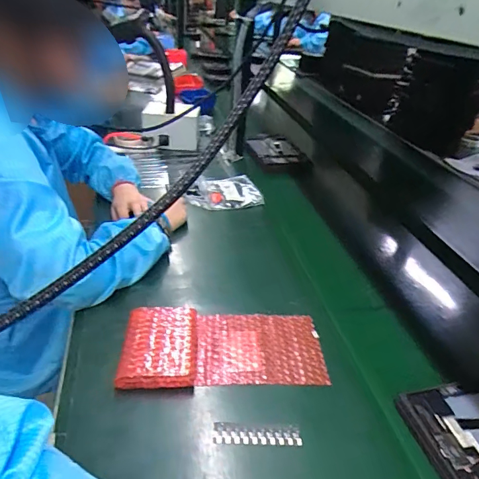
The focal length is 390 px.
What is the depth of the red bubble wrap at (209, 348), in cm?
53.8
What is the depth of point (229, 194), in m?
0.897
